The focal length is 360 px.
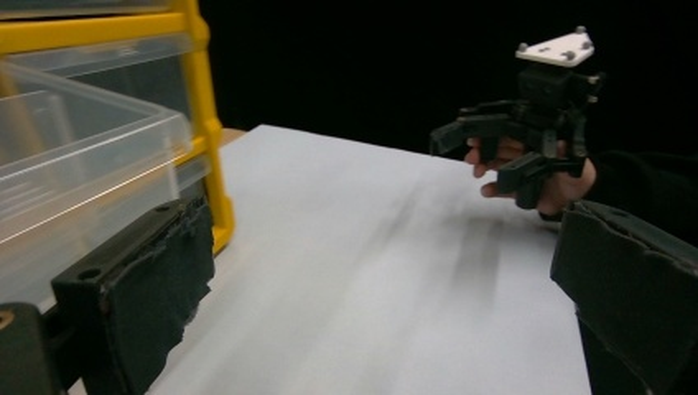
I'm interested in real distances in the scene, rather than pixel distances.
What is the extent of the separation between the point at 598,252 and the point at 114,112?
0.171 meters

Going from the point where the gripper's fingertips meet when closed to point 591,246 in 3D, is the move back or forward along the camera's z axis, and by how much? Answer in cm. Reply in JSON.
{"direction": "back", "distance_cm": 3.4}

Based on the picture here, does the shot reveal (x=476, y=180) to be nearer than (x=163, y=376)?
No

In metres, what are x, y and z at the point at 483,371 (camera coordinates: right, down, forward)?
(0.099, 0.128, 0.262)

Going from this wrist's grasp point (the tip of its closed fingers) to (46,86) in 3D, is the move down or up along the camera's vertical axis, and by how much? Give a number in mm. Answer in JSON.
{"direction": "up", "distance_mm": 57}

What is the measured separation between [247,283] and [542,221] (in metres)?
0.349

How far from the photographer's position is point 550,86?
0.311 metres

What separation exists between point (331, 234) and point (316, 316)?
0.367 feet

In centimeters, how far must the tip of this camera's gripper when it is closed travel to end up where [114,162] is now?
8.7

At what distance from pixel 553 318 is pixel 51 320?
34.8 centimetres

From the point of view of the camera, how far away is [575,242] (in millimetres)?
84

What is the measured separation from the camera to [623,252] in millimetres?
72

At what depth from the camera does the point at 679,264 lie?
0.204 ft

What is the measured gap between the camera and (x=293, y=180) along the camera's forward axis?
19.43 inches

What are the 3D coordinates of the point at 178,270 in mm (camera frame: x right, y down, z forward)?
(-36, 15, 76)

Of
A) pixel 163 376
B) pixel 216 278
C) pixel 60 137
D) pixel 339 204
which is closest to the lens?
pixel 60 137

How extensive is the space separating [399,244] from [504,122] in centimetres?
16.2

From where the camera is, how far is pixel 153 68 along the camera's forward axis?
250mm

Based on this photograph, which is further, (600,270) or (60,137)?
(60,137)

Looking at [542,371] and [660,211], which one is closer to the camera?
[542,371]

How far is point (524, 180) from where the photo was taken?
280 millimetres

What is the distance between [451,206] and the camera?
0.455 m

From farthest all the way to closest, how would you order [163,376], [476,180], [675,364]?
[476,180] → [163,376] → [675,364]

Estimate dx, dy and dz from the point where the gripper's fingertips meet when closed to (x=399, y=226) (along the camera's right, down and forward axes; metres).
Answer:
(0.048, 0.025, 0.300)

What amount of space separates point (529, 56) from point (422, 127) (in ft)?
1.114

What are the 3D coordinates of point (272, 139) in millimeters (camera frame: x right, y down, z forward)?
(-131, -101, 611)

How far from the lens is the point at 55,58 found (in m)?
0.187
